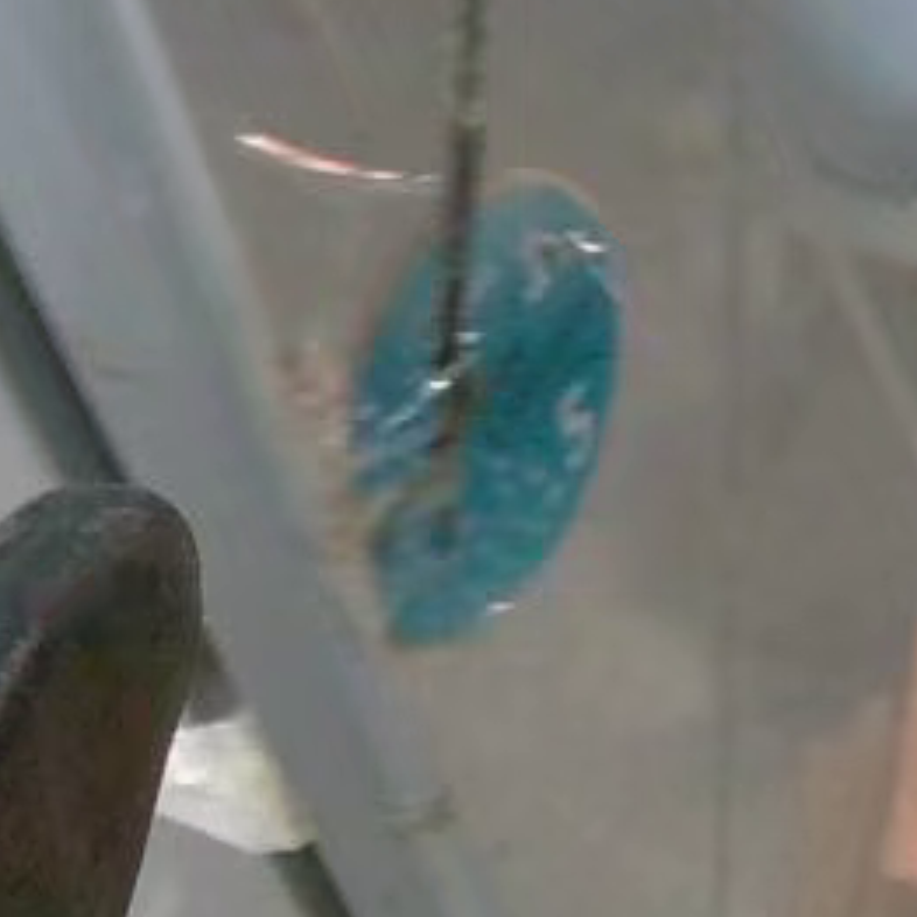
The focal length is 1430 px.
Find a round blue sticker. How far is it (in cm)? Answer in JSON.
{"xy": [477, 502], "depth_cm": 22.5}
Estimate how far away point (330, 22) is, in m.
0.174
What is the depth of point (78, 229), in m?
0.168
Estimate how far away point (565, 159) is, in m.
0.225
